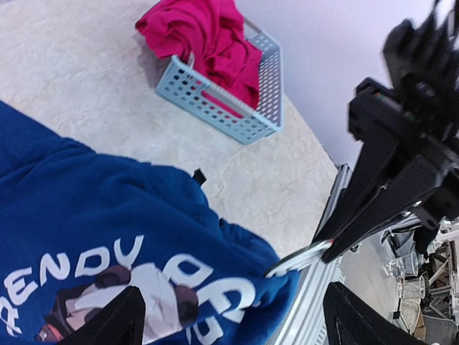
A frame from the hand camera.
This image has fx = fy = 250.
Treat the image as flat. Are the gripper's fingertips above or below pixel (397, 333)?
Above.

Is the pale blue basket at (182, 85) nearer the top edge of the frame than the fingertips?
Yes.

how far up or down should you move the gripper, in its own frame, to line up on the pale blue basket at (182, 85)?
Up by 52 mm.

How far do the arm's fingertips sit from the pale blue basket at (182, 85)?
About 318 mm.

